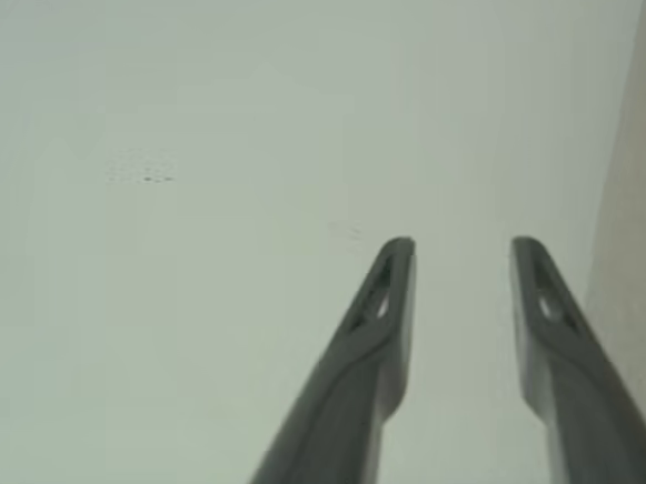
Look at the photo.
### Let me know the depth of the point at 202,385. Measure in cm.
95.6 cm

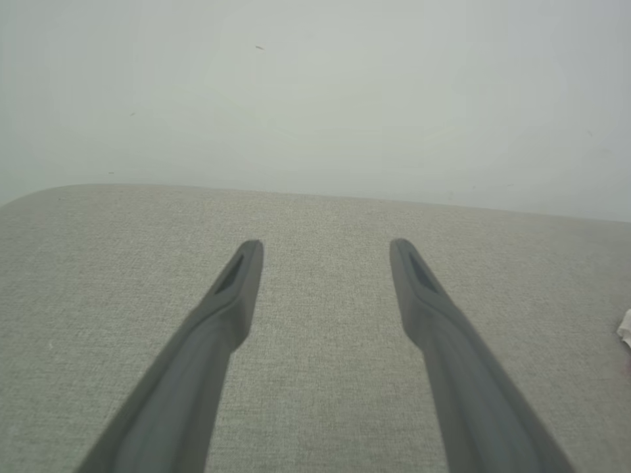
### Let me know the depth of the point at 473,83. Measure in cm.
49.3 cm

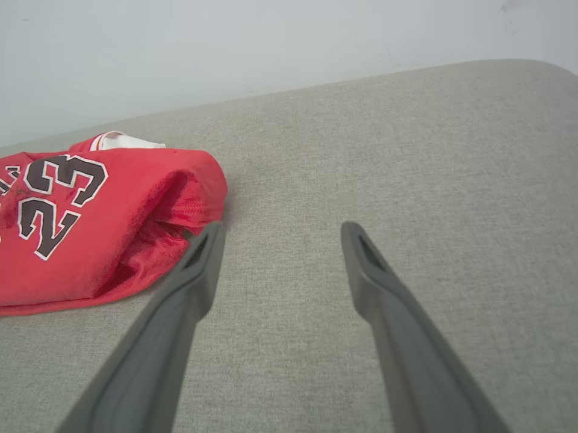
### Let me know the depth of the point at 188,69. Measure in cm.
55.9 cm

